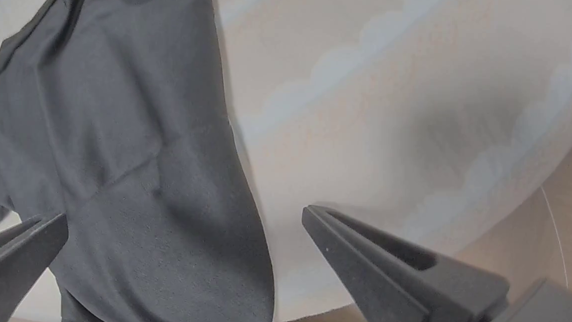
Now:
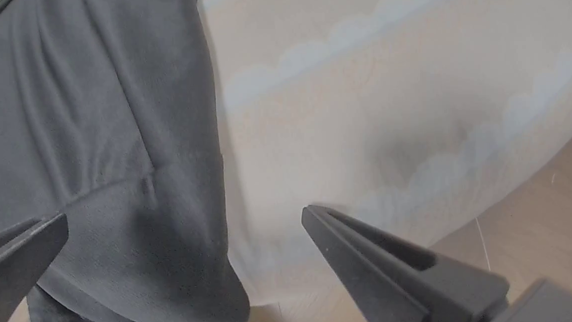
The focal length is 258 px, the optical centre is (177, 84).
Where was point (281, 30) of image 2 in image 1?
[349, 8]
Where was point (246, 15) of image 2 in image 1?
out of view
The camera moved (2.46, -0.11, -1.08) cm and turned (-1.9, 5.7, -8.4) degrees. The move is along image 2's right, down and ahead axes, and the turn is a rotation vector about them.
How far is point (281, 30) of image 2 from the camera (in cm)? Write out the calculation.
In image 1: (349, 8)
Lens distortion: too large to triangulate
Estimated depth ≈ 13.1 cm
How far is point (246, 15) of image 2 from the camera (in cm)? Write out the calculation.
In image 1: out of view, so can't triangulate
Estimated depth ≈ 14.6 cm
